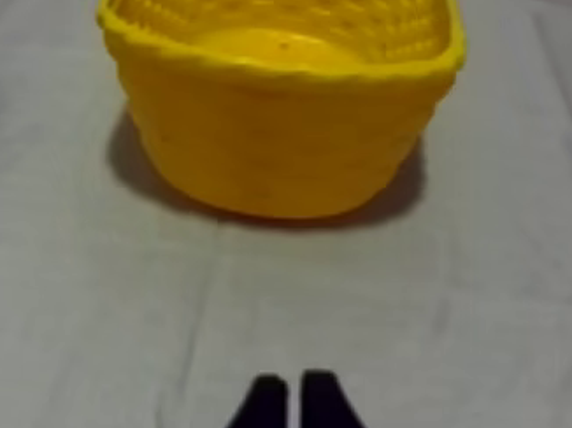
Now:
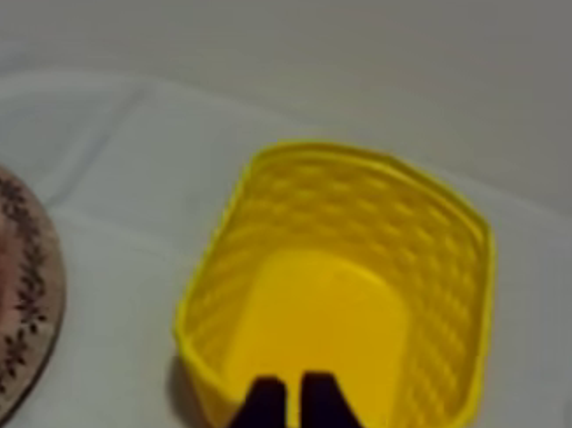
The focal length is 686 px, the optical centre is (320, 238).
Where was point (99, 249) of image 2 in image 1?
[20, 64]
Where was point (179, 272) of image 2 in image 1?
[109, 67]
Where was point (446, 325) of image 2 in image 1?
[409, 48]
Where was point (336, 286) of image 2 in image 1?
[281, 55]
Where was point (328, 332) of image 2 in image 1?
hidden
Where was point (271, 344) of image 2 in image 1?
hidden
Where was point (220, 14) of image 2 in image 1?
out of view
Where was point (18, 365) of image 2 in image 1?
out of view
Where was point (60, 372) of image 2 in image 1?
out of view
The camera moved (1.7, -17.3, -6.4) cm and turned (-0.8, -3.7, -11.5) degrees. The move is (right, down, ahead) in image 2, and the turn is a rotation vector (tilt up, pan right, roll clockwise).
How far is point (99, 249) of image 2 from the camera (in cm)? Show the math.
Same point in image 1: (20, 64)
Lens distortion: too large to triangulate
Estimated depth ≈ 50.8 cm
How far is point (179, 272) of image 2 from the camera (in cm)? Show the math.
Same point in image 1: (109, 67)
Lens distortion: too large to triangulate
Estimated depth ≈ 51.1 cm
